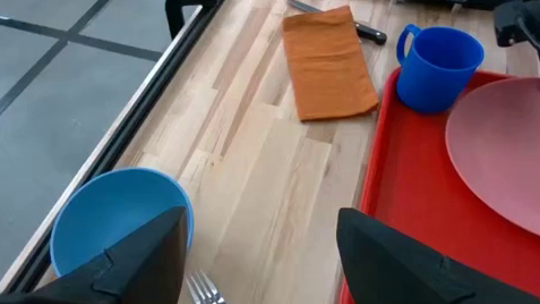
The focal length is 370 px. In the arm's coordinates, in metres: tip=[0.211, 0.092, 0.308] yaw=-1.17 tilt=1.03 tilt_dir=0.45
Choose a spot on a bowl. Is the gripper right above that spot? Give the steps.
Bowl: pixel (130, 194)
Spot straight below the gripper: below the image
Gap right in the image ~ -0.159 m
Gap up in the image ~ 0.192 m
Image right, in the arm's axes = (cos(yaw), sin(yaw)) = (cos(-1.17), sin(-1.17)) = (0.390, -0.921)
Image up, in the arm's axes = (-sin(yaw), cos(yaw)) = (0.921, 0.390)
Move = gap right * image right + gap up * image up = -0.159 * (0.390, -0.921) + 0.192 * (0.921, 0.390) = (0.115, 0.221) m
Target = tip + move = (0.211, 0.092) + (0.115, 0.221) = (0.326, 0.313) m
Distance to move = sqrt(0.115**2 + 0.221**2) = 0.249 m
Lined up (within 0.02 m)? 0.249 >= 0.02, so no
